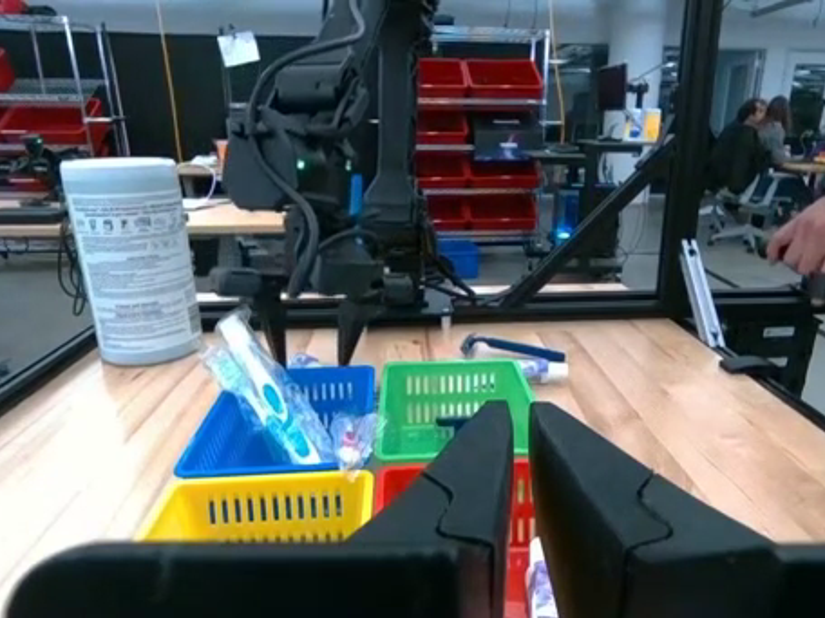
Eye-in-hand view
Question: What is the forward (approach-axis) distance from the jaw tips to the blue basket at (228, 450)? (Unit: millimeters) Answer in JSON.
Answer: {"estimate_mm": 241}

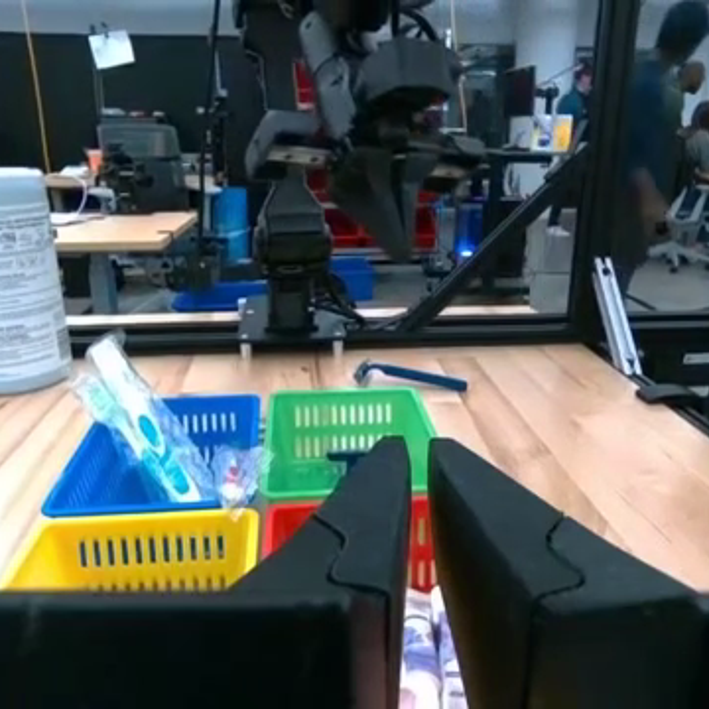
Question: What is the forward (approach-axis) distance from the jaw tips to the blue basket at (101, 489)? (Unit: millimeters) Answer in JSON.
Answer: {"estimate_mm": 241}

